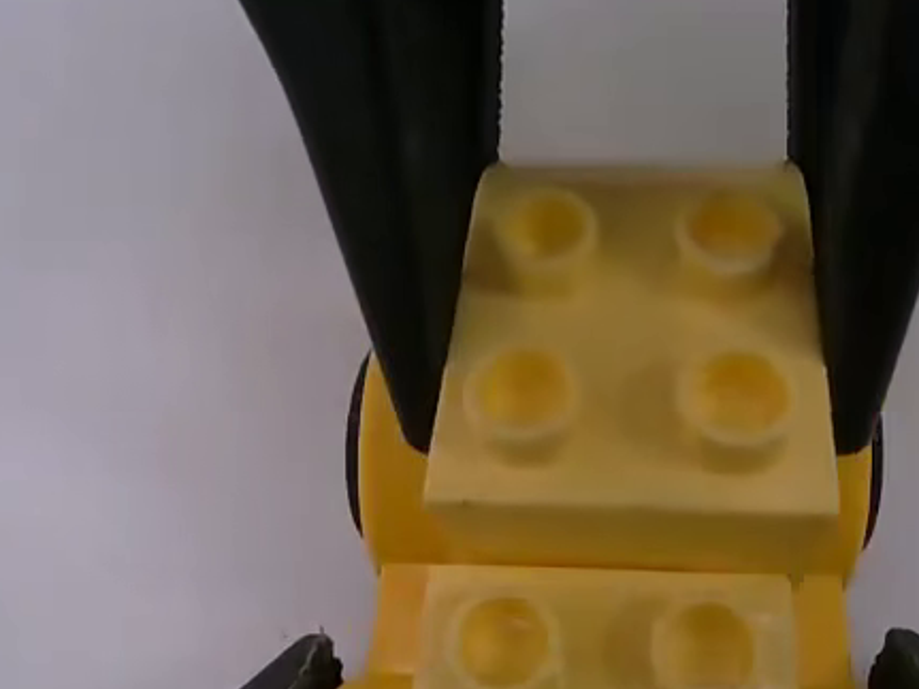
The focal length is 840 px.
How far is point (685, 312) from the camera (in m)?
0.072
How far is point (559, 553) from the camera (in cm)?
7.0
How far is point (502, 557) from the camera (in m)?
0.071
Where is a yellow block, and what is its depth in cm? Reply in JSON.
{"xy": [634, 410], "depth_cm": 6.8}
